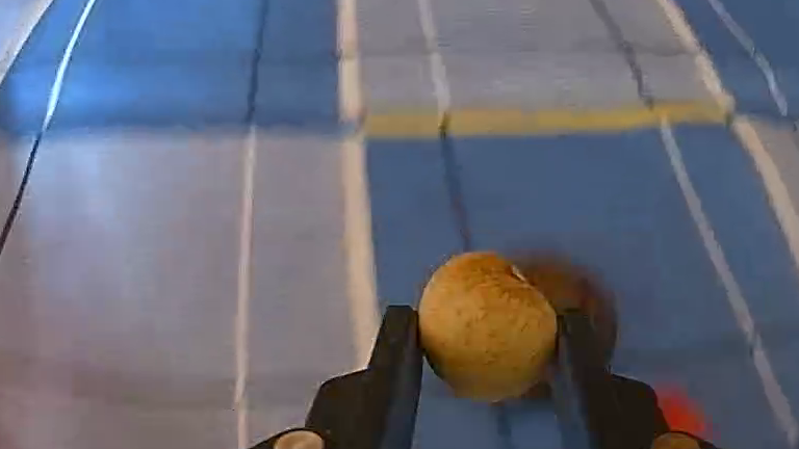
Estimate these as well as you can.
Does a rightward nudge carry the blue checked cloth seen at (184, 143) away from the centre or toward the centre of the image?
toward the centre
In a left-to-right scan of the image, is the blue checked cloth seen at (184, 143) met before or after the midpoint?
before
